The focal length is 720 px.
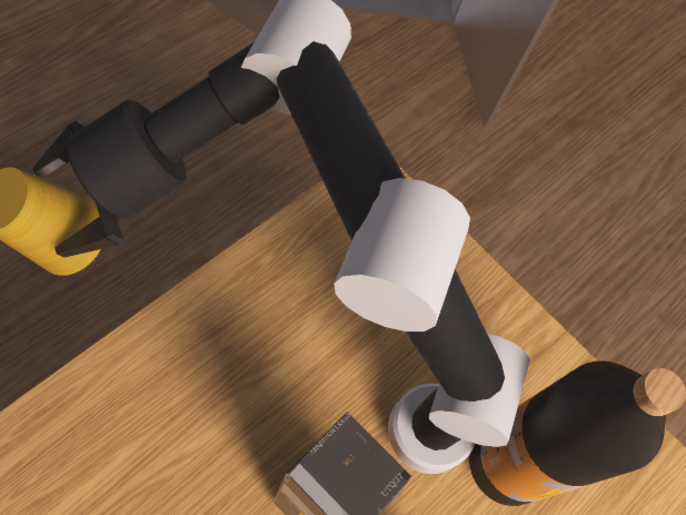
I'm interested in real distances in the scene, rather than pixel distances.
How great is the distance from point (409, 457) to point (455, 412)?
17.6 cm

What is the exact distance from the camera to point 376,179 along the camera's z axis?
47.5 centimetres

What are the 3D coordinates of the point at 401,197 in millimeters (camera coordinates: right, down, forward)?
(37, -38, 453)

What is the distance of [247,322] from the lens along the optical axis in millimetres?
803

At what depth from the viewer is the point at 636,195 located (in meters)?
1.991

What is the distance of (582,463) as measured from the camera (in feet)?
1.840

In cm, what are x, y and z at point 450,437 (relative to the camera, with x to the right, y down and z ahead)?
(10.1, 16.9, 68.0)

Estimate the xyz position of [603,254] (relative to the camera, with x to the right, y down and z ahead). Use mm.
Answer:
(681, -9, 1895)

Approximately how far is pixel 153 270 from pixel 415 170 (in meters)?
0.723

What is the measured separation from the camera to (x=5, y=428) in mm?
721

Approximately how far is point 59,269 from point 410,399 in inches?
14.55

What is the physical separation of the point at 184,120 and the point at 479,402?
330 mm

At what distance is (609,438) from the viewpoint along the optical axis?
534 millimetres

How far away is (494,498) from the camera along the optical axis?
0.753 m

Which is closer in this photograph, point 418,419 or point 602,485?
point 418,419

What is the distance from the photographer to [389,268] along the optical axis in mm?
426

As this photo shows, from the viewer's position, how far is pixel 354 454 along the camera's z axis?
22.37 inches

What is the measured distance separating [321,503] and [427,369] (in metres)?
0.289

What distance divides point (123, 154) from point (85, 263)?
0.428ft
